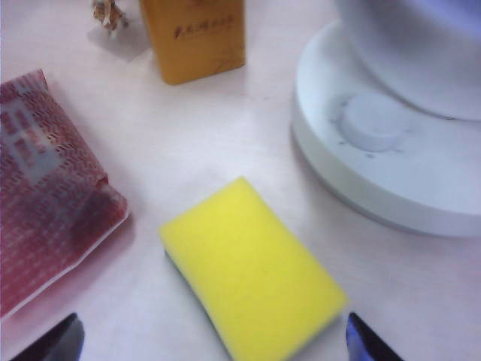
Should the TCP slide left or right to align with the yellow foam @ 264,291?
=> Hmm, right.
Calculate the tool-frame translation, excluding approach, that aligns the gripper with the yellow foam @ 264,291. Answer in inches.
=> It's 0.7 inches right and 2.9 inches down in the gripper's frame.
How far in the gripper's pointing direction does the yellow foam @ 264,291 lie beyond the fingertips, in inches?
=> Around 2.7 inches to go.
